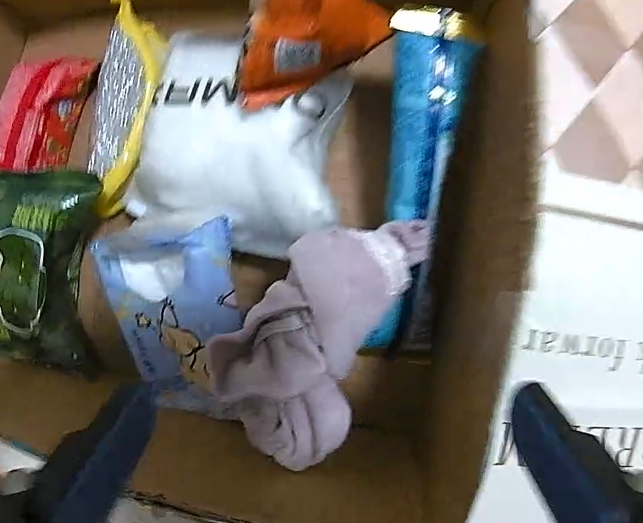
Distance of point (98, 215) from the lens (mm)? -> 248
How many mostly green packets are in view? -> There is one mostly green packet.
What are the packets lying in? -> An open cardboard box
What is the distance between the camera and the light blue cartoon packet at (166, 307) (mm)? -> 197
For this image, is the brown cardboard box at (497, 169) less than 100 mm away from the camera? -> no
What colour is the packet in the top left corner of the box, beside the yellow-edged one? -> Red
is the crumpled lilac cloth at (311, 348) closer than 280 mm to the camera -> yes
